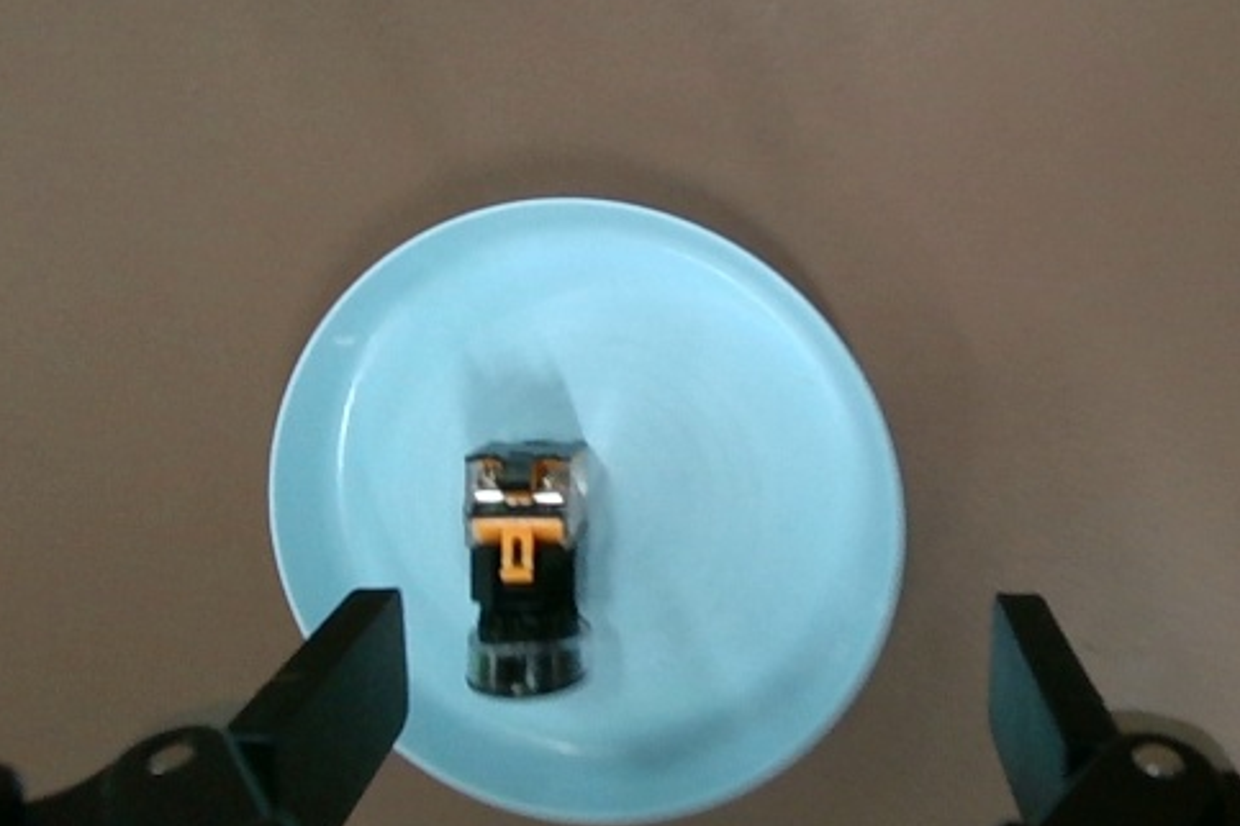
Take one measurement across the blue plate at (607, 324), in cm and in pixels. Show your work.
True span: about 18.7 cm
Edge pixels: (387, 255), (793, 759)
Apparent span = sqrt((793 - 387)^2 + (759 - 255)^2) = 647 px
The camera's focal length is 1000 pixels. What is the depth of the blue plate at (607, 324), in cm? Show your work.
Distance from the camera = focal length * true span / apparent span = 1000 * 18.7 / 647 = 28.9 cm
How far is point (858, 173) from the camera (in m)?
0.29
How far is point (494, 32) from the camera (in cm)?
29.2
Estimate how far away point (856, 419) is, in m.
0.28
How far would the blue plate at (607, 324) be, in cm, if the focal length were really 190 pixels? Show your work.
Distance from the camera = focal length * true span / apparent span = 190 * 18.7 / 647 = 5.5 cm
